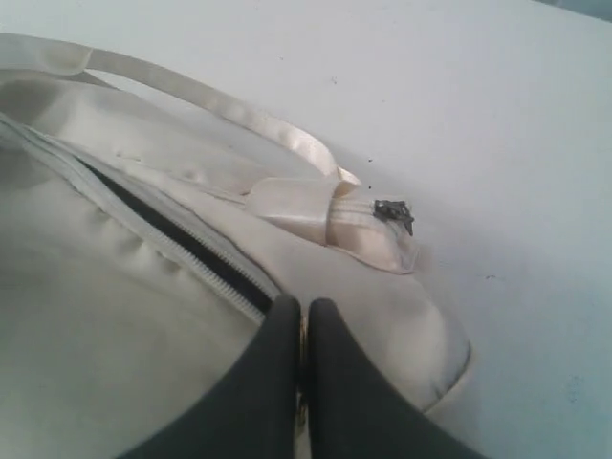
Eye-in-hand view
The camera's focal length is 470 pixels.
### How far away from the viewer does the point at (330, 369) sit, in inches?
The point at (330, 369) sits about 3.3 inches away.

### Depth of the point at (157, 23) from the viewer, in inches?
That's 16.5 inches.

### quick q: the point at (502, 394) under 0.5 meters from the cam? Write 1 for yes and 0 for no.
1

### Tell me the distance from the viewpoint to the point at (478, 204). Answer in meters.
The depth is 0.361 meters.

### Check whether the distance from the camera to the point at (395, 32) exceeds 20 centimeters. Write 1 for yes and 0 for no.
1

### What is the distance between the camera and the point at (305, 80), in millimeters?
396 millimeters from the camera.

